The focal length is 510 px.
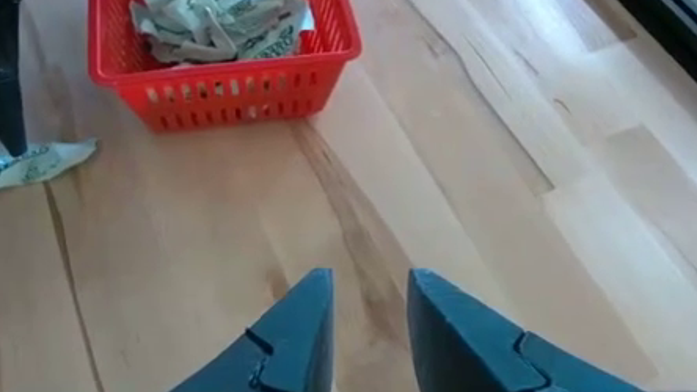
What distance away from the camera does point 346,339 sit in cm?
21.7

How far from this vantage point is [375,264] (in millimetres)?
234

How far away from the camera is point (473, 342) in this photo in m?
0.073

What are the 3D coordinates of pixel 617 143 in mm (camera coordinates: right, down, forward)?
(146, -28, 282)

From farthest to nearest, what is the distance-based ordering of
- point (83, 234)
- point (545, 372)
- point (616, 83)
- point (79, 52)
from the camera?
point (616, 83), point (79, 52), point (83, 234), point (545, 372)

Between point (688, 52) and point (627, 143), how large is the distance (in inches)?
3.27

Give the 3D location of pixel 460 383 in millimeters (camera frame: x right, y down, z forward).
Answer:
(17, 28, 77)

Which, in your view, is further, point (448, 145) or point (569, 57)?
point (569, 57)

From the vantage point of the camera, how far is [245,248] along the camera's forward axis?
0.760 ft

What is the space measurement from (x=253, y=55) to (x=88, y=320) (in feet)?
0.461

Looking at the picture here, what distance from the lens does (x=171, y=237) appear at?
0.231 m

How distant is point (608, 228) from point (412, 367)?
4.86 inches

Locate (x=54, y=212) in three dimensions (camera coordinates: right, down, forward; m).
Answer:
(-0.136, 0.008, 0.230)

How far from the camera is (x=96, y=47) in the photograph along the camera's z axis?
0.674 feet

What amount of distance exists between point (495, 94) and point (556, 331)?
0.133 m

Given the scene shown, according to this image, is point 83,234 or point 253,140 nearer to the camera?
point 83,234

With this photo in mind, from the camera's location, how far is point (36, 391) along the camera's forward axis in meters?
0.194

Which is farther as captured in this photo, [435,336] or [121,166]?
[121,166]

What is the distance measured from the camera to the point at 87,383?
0.648 ft

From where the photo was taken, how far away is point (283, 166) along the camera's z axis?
0.254m

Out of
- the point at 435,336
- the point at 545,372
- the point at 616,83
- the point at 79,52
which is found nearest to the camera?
the point at 545,372

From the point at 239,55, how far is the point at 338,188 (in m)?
0.081

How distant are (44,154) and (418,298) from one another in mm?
213
